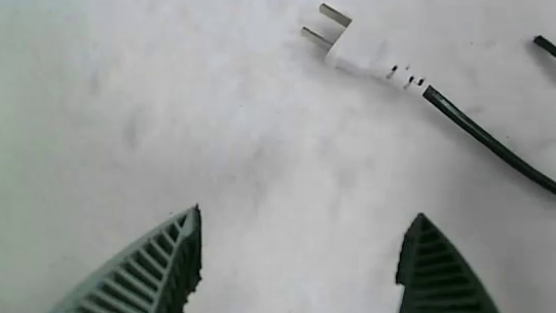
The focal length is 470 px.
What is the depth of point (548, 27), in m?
0.168
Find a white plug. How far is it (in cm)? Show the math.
Position in the image: (358, 53)
Edge pixels: (356, 74), (378, 31)
Size in the image = √((378 - 356)² + (74 - 31)²) = 48 px
Real size ≈ 1.6 cm
Distance from the camera = focal length × real size / size in the image = 470 × 1.6 / 48 = 15.7 cm
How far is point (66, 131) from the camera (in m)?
0.169
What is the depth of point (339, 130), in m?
0.165
